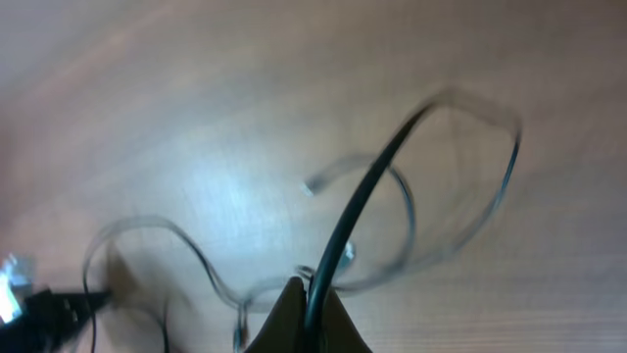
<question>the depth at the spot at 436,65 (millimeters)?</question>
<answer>approx. 302 mm</answer>
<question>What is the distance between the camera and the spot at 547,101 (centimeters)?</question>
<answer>approx. 26.3 cm</answer>
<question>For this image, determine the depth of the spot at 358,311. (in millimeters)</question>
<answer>approx. 315 mm</answer>
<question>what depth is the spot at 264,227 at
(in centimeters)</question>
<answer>approx. 36.6 cm</answer>
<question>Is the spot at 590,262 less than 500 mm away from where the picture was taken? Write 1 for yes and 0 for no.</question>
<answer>1</answer>
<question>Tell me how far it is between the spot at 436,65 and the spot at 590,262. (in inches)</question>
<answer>approx. 8.1 in</answer>
